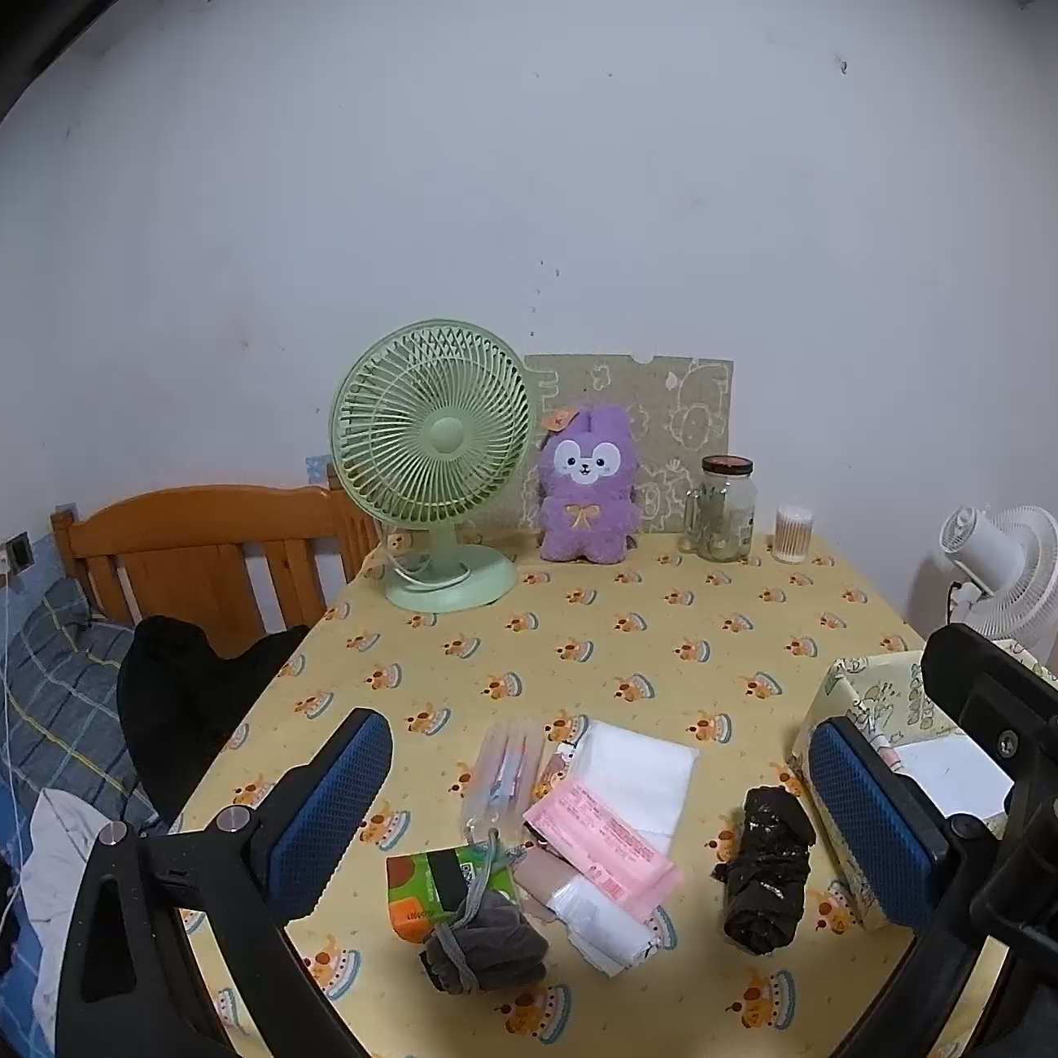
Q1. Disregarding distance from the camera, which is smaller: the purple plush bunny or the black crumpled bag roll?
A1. The black crumpled bag roll

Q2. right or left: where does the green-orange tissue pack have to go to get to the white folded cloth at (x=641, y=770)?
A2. Right

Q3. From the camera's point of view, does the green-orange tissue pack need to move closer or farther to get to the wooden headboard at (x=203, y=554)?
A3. Farther

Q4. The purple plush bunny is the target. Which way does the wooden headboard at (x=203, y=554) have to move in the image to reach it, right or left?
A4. Right

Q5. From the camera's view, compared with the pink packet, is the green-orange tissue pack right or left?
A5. Left

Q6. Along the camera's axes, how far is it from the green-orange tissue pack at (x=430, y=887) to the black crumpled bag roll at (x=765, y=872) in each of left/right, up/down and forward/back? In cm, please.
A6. Right 18.5 cm, then up 0.7 cm, then forward 0.6 cm

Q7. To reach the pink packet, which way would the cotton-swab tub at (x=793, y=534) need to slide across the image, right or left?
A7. Left

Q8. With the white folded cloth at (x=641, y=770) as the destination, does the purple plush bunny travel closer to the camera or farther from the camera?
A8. Closer

